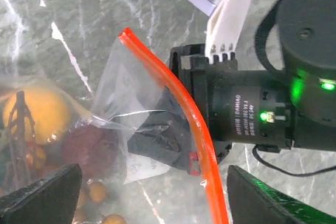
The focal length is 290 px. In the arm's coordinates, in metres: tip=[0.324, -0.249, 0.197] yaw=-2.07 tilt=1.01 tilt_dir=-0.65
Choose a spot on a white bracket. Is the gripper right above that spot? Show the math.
White bracket: at (228, 20)
Spot straight below the gripper: (132, 172)
Offset right in the picture ≈ 0.053 m
Offset up in the picture ≈ 0.108 m
Picture right, in the arm's axes = (cos(yaw), sin(yaw)) = (cos(-2.07), sin(-2.07)) = (-0.479, -0.878)
Picture up, in the arm's axes = (-sin(yaw), cos(yaw)) = (0.878, -0.479)
Move = offset right · picture right + offset up · picture up = 0.053 · (-0.479, -0.878) + 0.108 · (0.878, -0.479) = (0.069, -0.098) m
Goal = tip + move = (0.324, -0.249) + (0.069, -0.098) = (0.393, -0.347) m
Length of the move = √(0.069² + (-0.098)²) = 0.120 m
Lined up (within 0.02 m)? 0.120 ≥ 0.02, so no
